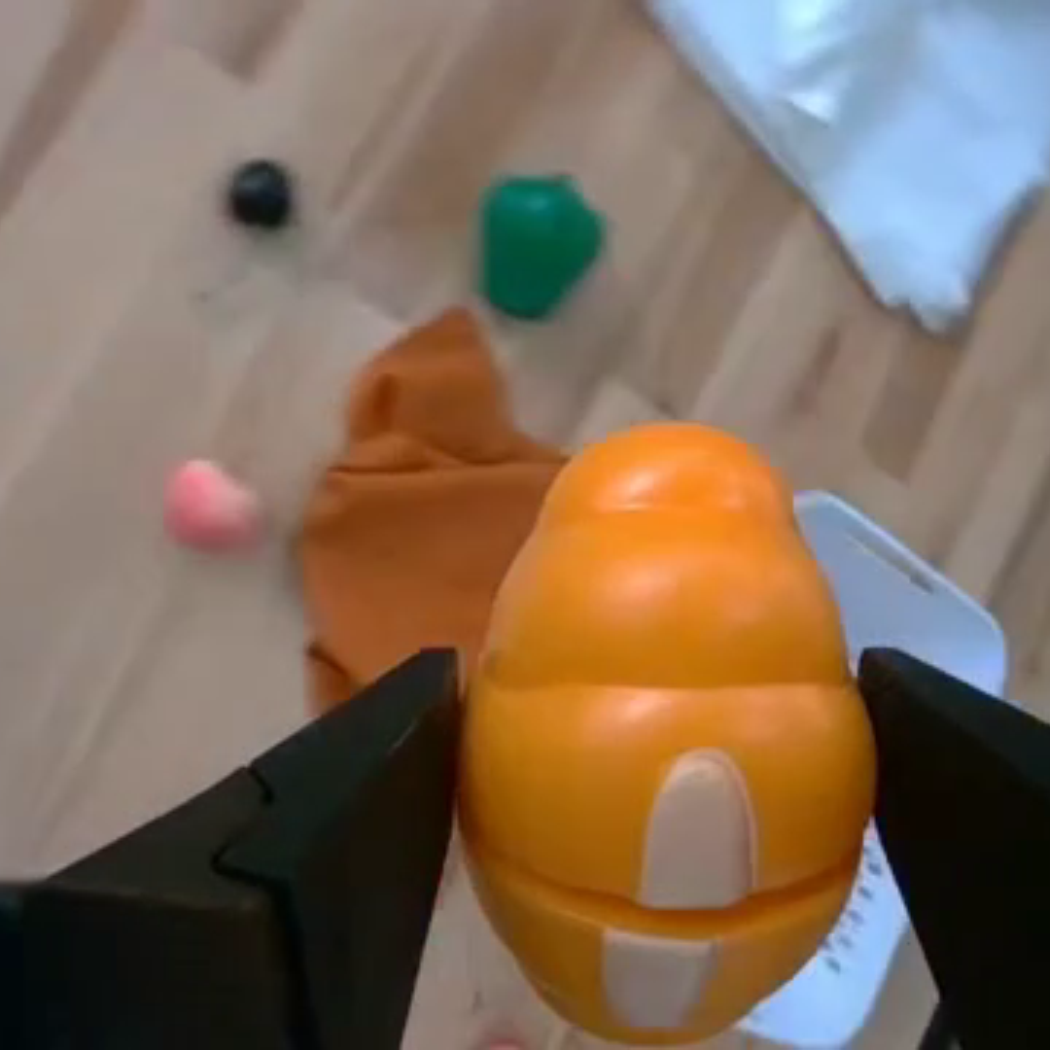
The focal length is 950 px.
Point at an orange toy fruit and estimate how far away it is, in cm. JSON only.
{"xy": [663, 745], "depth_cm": 8.5}
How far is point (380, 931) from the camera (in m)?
0.077
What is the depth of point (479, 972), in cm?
41.6
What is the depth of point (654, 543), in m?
0.092
